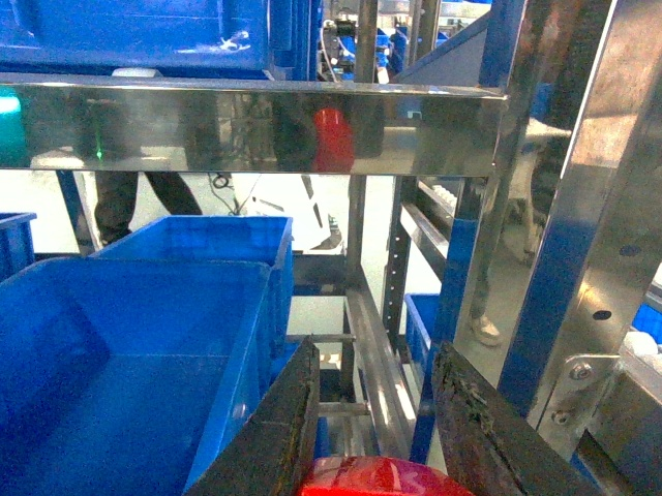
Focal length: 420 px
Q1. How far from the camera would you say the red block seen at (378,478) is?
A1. 3.0in

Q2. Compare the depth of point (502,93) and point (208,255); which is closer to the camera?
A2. point (502,93)

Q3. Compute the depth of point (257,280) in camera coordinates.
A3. 21.6in

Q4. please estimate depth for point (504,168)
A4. 7.7in

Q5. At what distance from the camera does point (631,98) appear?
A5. 8.2in

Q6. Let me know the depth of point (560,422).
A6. 12.7in

